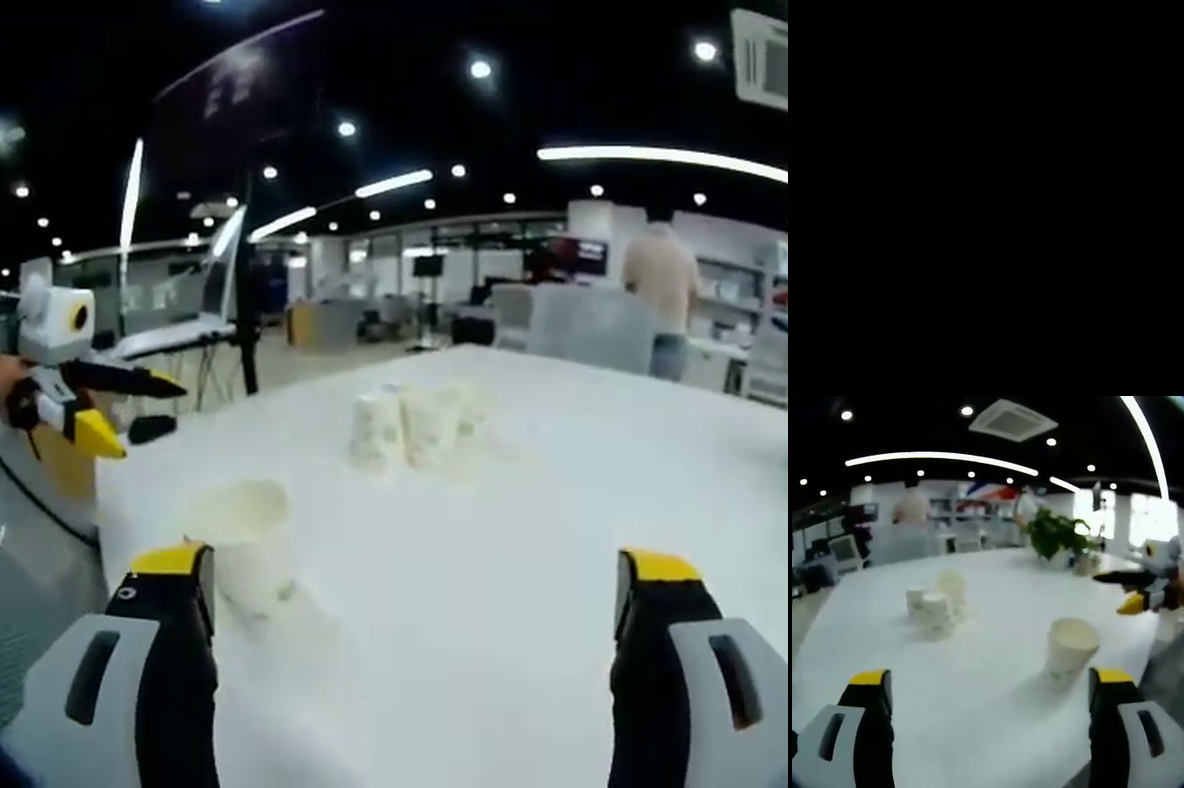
In this picture, how far from the camera is the potted green plant at (1056, 535) in feet? Tell me briefly. Somewhere near 2.4 ft.
Along the viewing direction, how far away is the lone white paper cup at (1069, 650) in feet? Tell me briefly. I'd say 0.6 ft.
Tell me if the point at (1105, 475) is beyond 30 ft from the camera. (Y/N) N
